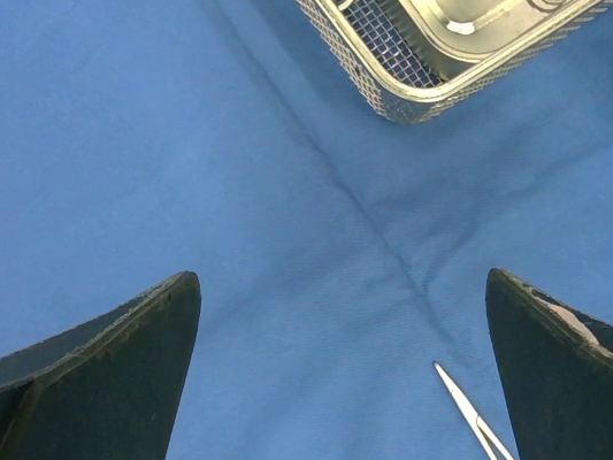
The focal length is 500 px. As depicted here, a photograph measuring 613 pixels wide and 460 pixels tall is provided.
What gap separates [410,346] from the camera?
27.3cm

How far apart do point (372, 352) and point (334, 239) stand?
0.066 metres

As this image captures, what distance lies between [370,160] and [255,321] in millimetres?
112

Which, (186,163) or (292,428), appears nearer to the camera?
(292,428)

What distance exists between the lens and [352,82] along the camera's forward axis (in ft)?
0.957

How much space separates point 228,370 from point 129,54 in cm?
19.6

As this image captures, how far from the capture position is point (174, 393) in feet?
0.424

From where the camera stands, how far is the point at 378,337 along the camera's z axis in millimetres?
275

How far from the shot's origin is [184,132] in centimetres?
29.8

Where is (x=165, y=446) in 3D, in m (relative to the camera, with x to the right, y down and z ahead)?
(-0.034, 0.053, 0.125)

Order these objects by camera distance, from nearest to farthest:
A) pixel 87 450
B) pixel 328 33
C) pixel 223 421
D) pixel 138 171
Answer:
pixel 87 450 → pixel 328 33 → pixel 223 421 → pixel 138 171

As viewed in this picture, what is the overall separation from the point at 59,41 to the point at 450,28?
0.236 meters

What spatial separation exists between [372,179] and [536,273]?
0.351 feet

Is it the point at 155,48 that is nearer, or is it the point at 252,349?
the point at 252,349

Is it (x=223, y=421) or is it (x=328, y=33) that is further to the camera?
(x=223, y=421)

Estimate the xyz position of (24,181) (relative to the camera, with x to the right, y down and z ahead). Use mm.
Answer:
(-164, -29, 303)

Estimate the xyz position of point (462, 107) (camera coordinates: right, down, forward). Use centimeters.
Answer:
(9.2, -7.2, 28.5)

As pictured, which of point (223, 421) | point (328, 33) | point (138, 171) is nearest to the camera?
point (328, 33)

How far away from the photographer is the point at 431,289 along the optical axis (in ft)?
0.903

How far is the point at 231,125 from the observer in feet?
0.970

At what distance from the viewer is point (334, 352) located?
0.906 feet

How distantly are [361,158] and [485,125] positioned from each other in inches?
2.97

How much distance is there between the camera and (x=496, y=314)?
13.4 centimetres
